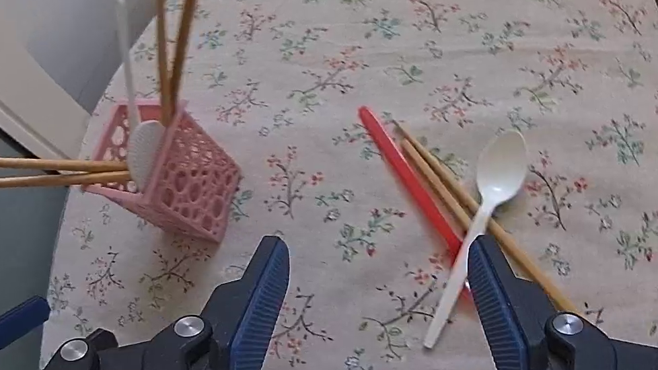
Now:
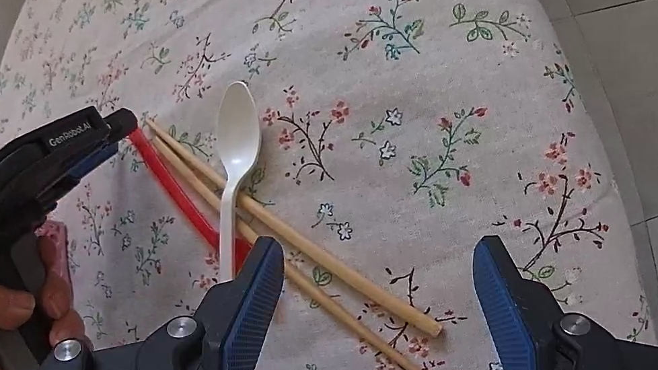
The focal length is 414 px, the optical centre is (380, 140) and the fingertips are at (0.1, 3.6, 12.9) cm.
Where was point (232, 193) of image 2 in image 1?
[487, 214]
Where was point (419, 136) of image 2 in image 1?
[628, 219]
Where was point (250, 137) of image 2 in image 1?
[513, 176]
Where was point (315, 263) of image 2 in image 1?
[540, 286]
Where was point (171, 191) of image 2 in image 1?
[412, 190]
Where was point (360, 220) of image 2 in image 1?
[576, 264]
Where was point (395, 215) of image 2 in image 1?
[600, 267]
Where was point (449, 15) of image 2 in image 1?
out of view
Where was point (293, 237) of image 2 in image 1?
[528, 262]
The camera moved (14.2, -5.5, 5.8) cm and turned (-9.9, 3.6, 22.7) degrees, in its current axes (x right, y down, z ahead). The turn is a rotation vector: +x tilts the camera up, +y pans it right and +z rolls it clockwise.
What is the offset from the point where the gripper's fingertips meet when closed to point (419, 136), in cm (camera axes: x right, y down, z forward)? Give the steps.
Match in image 1: (628, 219)
Lens distortion: too large to triangulate
Depth by eye ~ 20.9 cm
Right of the camera = (x - centre x) * depth / focal length = (419 - 380) * 20.9 / 414 = 2.0 cm
Down from the camera = (y - centre y) * depth / focal length = (136 - 140) * 20.9 / 414 = -0.2 cm
From the fingertips = (right, down, depth) - fingertips = (2.0, -0.2, 20.9) - (0.1, 3.6, 12.9) = (1.9, -3.8, 8.0) cm
Between the fingers? no
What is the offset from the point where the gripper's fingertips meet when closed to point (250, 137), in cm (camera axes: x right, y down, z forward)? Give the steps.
Match in image 1: (513, 176)
Lens distortion: small
With the camera's turn undone = (513, 176) rotated by (9.9, -3.6, -22.7) degrees = (476, 57)
Shift in x = 476 - 250 = 226 px
Pixels from centre = 476 - 380 = 96 px
Depth = (focal length * move right - pixels from centre * move ahead) / shift = (414 * 14.2 - 96 * 5.8) / 226 = (5878.8 - 556.8) / 226 = 5322 / 226 = 23.5 cm
Right of the camera ~ -7.6 cm
Down from the camera ~ -0.2 cm
From the fingertips = (right, down, depth) - fingertips = (-7.6, -0.2, 23.5) - (0.1, 3.6, 12.9) = (-7.7, -3.8, 10.6) cm
Between the fingers? no
